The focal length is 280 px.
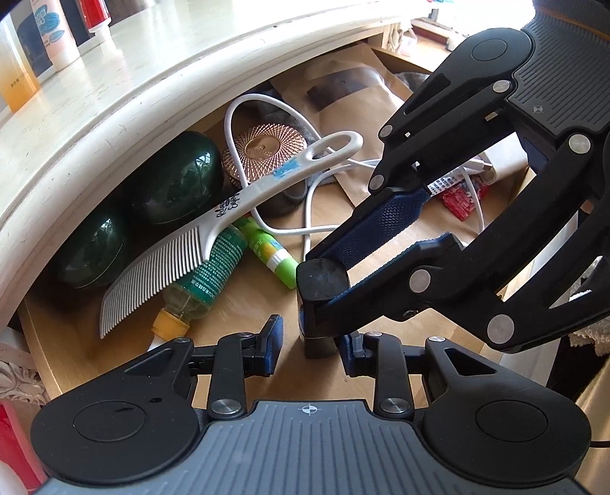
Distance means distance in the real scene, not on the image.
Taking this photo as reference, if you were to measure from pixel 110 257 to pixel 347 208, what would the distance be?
0.184m

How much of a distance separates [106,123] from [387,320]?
7.80 inches

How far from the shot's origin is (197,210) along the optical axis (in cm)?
19.2

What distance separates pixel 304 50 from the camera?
0.491 ft

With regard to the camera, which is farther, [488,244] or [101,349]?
[101,349]

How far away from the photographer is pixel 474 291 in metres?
0.067

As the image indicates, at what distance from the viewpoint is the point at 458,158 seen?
94 mm

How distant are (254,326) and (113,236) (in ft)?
0.396

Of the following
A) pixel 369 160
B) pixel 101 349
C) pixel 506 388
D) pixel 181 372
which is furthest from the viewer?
pixel 369 160

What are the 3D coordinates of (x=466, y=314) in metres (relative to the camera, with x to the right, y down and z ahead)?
(0.042, 0.015, 0.067)

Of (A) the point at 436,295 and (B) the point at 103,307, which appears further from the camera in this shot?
(B) the point at 103,307

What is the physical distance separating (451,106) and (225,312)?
0.173m

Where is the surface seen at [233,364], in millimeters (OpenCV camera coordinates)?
(-23, 32, 80)

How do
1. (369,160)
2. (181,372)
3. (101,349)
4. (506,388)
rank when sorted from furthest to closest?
1. (369,160)
2. (101,349)
3. (181,372)
4. (506,388)

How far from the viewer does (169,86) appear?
0.362 feet

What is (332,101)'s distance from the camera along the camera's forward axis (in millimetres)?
238

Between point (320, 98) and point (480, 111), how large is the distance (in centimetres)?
20.2

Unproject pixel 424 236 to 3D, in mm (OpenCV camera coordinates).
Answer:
(89, -16, 208)

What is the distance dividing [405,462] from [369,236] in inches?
3.59

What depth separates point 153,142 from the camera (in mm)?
113

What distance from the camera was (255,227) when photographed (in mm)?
187

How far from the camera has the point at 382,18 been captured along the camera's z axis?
0.182 m

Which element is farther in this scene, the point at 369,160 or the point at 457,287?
the point at 369,160
